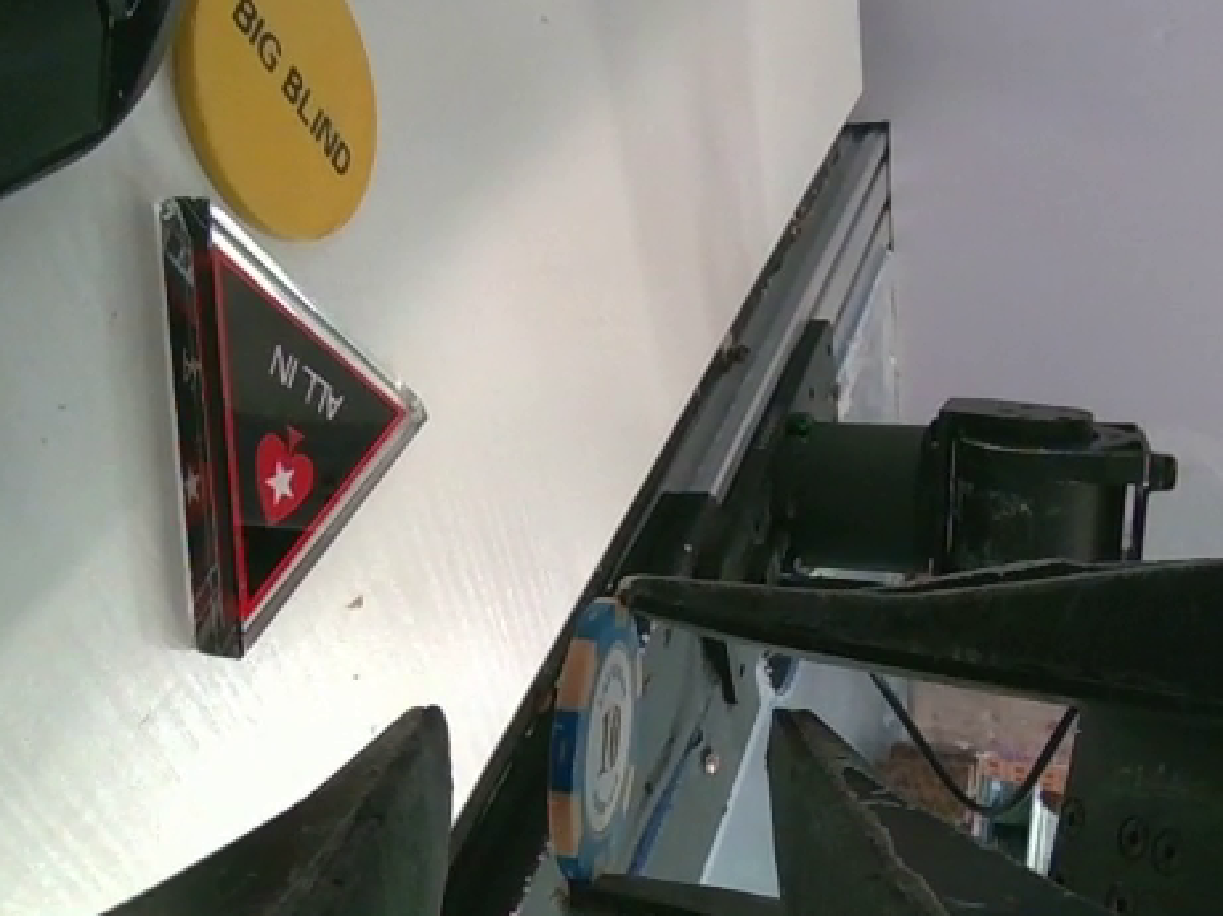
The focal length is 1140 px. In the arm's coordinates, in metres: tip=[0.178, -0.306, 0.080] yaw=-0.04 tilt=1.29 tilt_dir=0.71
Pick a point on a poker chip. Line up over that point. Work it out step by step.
Poker chip: at (598, 736)
Spot straight below the gripper: (609, 729)
Error right in the image ≈ 0.002 m
Error up in the image ≈ -0.002 m
Image right, in the arm's axes = (cos(yaw), sin(yaw)) = (cos(-0.04), sin(-0.04)) = (0.999, -0.040)
Image up, in the arm's axes = (-sin(yaw), cos(yaw)) = (0.040, 0.999)
Move = error right × image right + error up × image up = 0.002 × (0.999, -0.040) + (-0.002) × (0.040, 0.999) = (0.002, -0.002) m
Goal = tip + move = (0.178, -0.306) + (0.002, -0.002) = (0.180, -0.308) m
Length of the move = √(0.002² + (-0.002)²) = 0.003 m
Lined up already (within 0.02 m)? 0.003 < 0.02, so yes
